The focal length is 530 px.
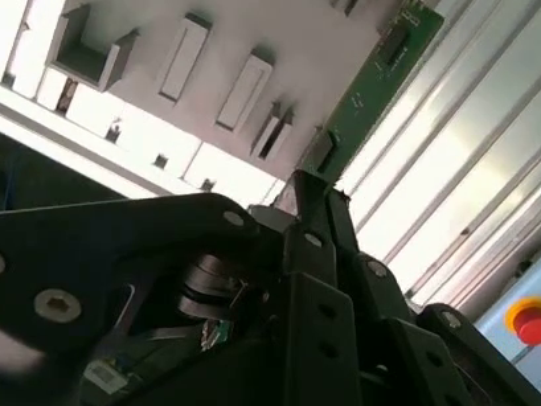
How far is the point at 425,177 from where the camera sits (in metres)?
0.404

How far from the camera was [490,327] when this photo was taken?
0.417 meters

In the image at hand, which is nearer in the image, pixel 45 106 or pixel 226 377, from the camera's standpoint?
pixel 226 377

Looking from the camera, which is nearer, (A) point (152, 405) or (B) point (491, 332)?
(A) point (152, 405)

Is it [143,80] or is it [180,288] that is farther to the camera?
[143,80]

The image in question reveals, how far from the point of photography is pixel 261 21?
34.6 cm

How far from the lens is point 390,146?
0.393 meters

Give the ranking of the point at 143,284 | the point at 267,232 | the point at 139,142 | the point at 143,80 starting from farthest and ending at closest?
the point at 139,142
the point at 143,80
the point at 267,232
the point at 143,284

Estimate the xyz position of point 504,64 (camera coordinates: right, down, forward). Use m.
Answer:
(0.161, -0.095, 0.362)

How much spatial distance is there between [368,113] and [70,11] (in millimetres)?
235

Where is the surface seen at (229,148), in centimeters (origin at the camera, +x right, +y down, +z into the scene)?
(-3.0, -3.9, 38.8)

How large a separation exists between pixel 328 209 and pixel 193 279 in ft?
0.175

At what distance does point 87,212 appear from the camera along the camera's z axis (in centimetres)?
9.3

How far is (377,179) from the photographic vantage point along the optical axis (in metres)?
0.406

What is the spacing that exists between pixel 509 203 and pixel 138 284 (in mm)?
382

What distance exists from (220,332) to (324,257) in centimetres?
2.9

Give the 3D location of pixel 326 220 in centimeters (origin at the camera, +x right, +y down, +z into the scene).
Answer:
(1.5, 0.5, 14.2)

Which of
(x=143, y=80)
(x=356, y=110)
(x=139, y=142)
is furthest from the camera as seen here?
(x=139, y=142)

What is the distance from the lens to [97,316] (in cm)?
7.4

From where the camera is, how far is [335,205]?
0.150 metres

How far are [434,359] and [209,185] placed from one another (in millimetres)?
333

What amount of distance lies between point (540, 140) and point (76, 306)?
392 millimetres

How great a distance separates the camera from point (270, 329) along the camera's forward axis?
0.297 feet
